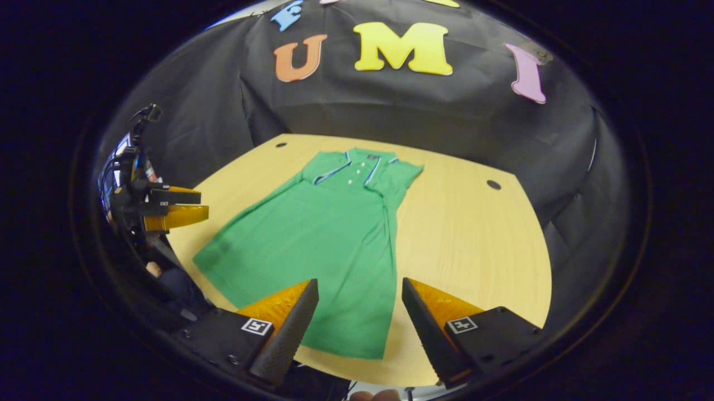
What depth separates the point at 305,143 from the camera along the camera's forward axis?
2.353 ft

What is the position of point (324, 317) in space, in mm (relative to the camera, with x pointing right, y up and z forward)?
(-46, -178, 200)

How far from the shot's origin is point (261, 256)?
279mm

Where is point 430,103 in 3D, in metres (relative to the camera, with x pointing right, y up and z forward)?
(0.251, 0.399, 0.486)

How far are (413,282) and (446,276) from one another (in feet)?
0.534

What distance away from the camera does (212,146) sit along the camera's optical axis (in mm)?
736

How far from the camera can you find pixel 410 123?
57.5 centimetres

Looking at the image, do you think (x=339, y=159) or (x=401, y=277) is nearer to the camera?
(x=401, y=277)

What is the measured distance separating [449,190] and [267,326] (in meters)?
0.480

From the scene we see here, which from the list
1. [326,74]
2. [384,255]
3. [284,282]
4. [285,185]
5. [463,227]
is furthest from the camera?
[326,74]

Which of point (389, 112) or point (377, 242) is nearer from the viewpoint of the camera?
point (377, 242)

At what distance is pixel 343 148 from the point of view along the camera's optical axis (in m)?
0.649

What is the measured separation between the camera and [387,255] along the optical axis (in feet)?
0.934

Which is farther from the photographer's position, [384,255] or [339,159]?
[339,159]

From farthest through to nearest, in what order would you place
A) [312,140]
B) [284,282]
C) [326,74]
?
[312,140], [326,74], [284,282]

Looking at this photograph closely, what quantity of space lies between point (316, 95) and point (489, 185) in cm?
76.5

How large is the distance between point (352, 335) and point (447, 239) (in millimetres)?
253

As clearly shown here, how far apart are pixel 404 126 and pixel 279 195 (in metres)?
0.515

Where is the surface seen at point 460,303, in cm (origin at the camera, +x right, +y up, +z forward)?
(6.8, -7.5, 8.6)

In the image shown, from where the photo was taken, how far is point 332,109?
0.643 m

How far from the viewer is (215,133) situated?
68.3 cm

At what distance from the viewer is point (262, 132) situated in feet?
2.757

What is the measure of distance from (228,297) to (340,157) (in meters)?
0.547
